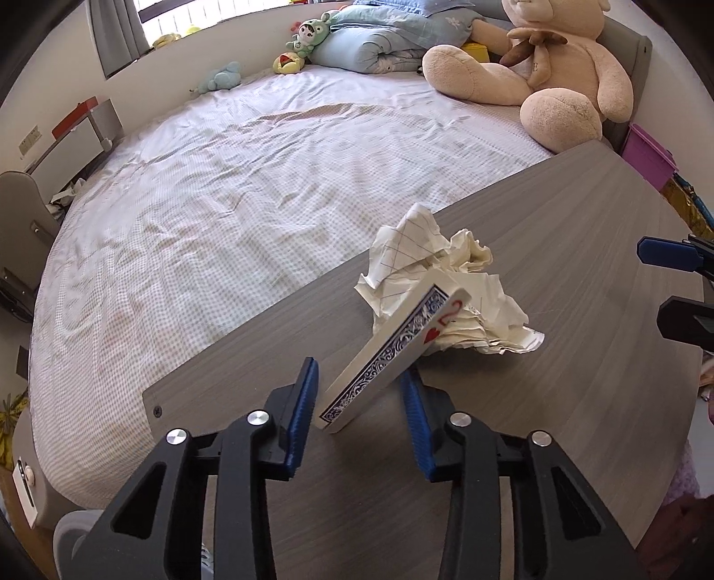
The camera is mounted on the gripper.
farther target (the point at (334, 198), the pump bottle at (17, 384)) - no pump bottle in view
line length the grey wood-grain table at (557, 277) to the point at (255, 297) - 28 cm
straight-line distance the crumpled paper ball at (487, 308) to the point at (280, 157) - 45 cm
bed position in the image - (267, 188)
